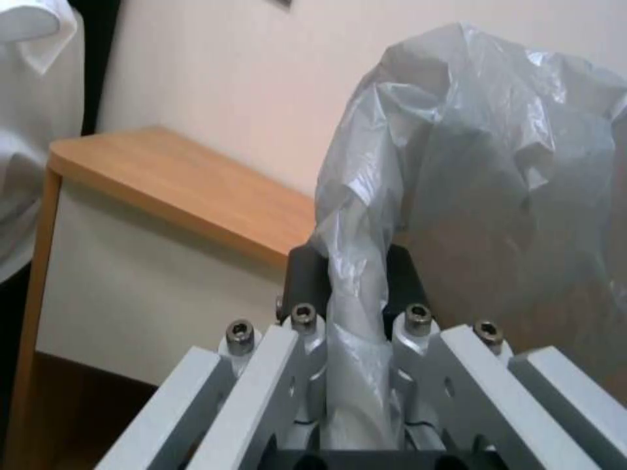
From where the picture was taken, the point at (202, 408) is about 8cm away.
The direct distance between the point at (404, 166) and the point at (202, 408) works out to 9cm.
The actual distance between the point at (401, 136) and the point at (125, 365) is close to 34cm.
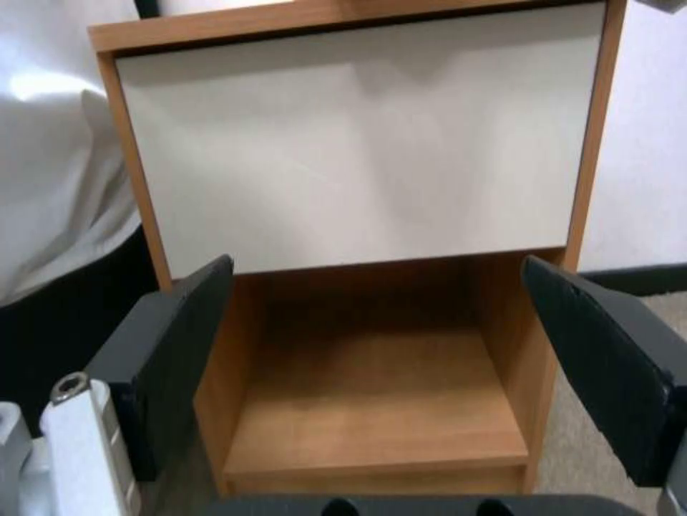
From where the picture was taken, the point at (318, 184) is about 28cm away.
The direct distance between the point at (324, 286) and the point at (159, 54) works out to 44cm.
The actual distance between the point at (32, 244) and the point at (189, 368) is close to 26cm.
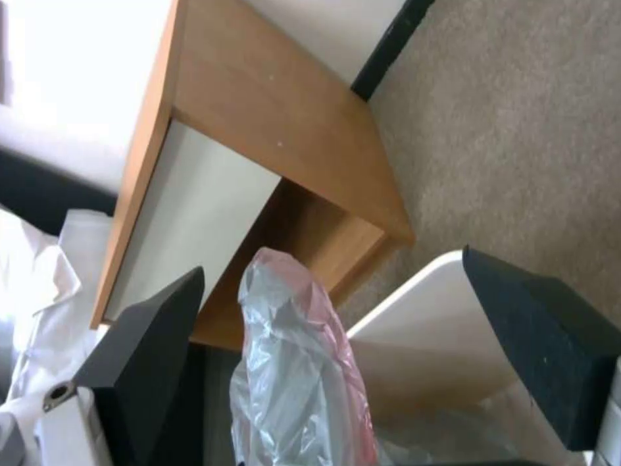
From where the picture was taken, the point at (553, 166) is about 43cm away.
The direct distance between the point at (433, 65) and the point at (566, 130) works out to 27cm.
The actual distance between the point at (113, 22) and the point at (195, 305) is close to 64cm.
